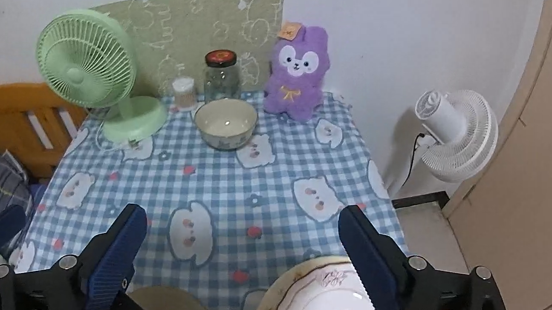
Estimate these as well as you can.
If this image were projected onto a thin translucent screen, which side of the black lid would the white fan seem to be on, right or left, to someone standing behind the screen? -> Left.
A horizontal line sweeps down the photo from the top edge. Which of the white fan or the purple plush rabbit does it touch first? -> The purple plush rabbit.
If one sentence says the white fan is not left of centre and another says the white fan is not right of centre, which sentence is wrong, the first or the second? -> The second.
